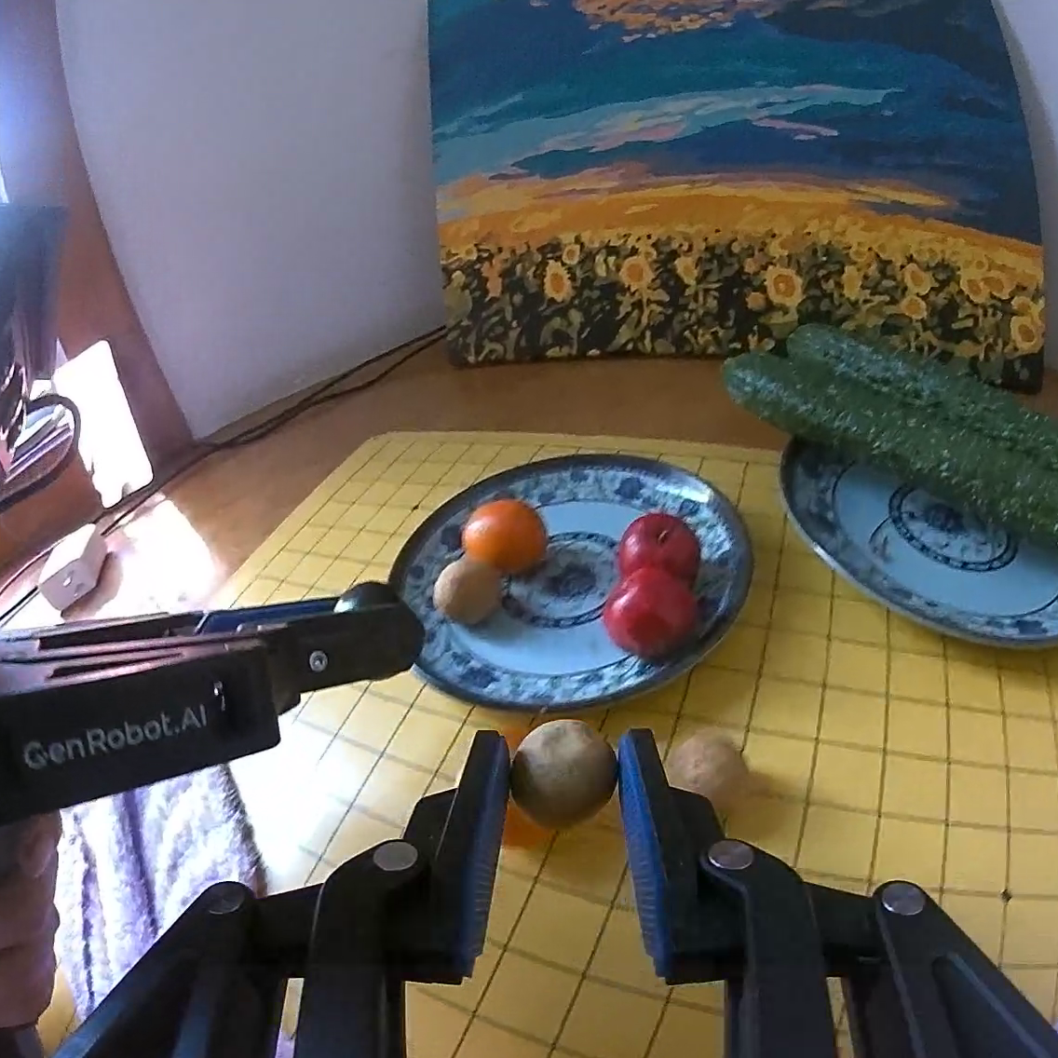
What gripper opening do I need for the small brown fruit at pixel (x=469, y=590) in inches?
1.0 inches

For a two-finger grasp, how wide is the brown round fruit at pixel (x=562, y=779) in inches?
0.9 inches

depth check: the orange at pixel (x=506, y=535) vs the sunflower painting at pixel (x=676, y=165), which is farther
The sunflower painting

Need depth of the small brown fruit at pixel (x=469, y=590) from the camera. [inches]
8.4 inches

